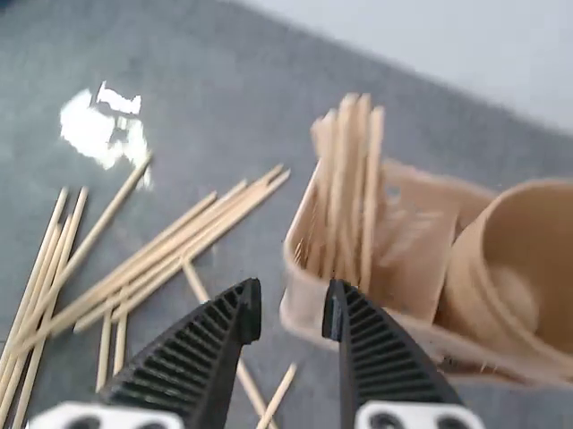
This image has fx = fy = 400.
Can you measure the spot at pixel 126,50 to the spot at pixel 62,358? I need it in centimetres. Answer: 30.5
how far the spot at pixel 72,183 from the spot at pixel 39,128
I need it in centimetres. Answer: 7.2
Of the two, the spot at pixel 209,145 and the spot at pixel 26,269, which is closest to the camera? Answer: spot at pixel 26,269
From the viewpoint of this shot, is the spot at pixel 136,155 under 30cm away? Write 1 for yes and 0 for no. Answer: 0
